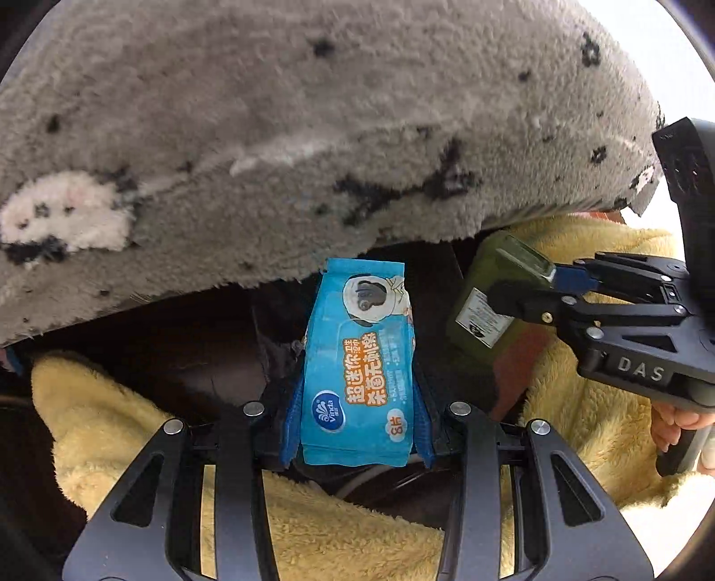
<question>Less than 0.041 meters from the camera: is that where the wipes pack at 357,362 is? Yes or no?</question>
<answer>No.</answer>
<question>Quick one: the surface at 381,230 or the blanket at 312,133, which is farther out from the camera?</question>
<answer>The surface at 381,230.</answer>
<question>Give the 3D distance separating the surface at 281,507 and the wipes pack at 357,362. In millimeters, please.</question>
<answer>About 151 millimeters.</answer>
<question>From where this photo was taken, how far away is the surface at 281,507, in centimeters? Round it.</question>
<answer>About 15 centimeters.</answer>
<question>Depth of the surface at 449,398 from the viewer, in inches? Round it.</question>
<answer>About 3 inches.</answer>
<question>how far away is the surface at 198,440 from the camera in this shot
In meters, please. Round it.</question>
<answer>About 0.06 meters.</answer>
